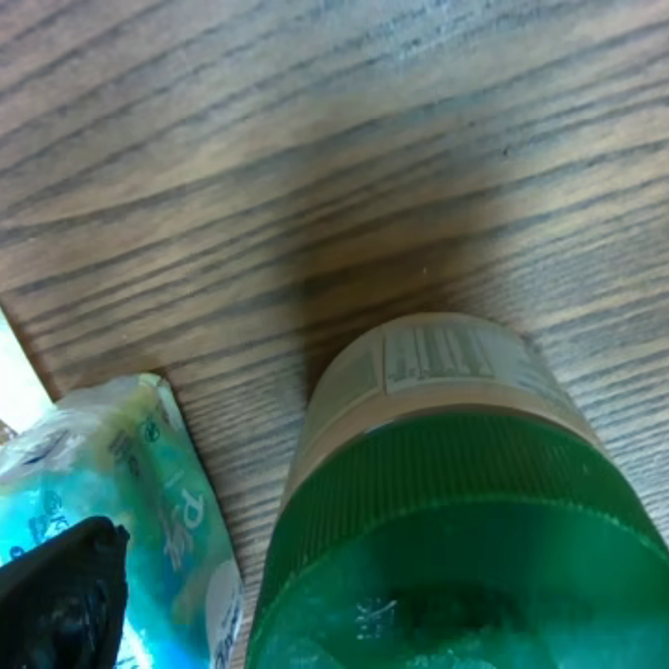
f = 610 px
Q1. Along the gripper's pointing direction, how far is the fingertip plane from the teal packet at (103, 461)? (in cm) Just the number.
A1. 2.3

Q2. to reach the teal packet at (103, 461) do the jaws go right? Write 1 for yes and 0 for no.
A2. 0

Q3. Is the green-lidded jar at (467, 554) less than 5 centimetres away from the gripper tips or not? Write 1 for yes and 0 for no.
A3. 1

